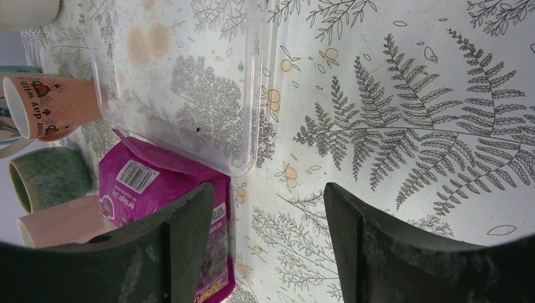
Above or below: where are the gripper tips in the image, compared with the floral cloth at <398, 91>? Below.
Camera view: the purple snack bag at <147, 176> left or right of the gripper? left
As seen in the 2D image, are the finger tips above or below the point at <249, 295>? Above.
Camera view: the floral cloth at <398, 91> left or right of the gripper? right
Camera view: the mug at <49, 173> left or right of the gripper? left
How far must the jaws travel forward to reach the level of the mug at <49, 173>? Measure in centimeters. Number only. 16.4
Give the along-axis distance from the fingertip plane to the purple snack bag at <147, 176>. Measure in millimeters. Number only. 55
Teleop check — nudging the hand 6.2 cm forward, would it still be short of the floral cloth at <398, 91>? No.
